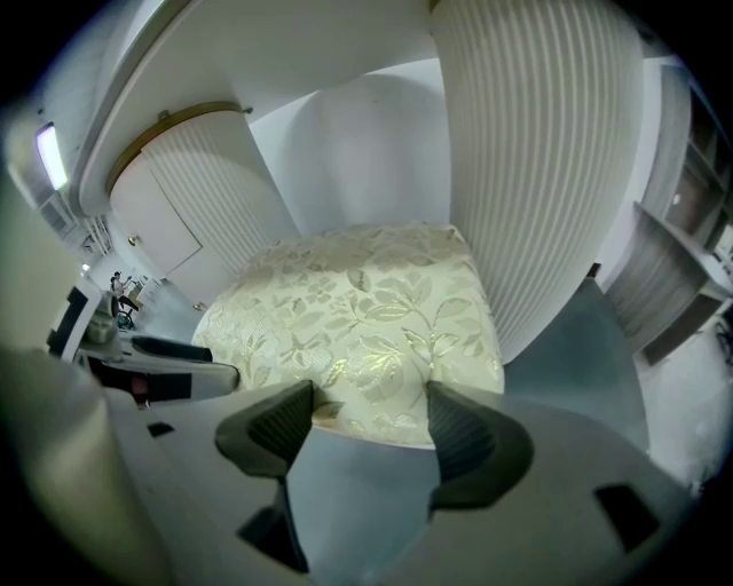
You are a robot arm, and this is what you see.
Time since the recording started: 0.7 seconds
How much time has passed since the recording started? 0.7 seconds have passed since the recording started.
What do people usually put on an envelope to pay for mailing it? A postage stamp
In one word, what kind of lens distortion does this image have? Fisheye
So how far away from us is the point located at (368,309) in this picture? Give it in cm. Round it. about 13 cm
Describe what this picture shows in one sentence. A wide-angle view from a gripper shows two dark fingers at the edge of a cream fabric-like item with a shiny leaf pattern, with ribbed white panels and a room in the background.
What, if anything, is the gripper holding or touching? A cream, leaf-patterned item
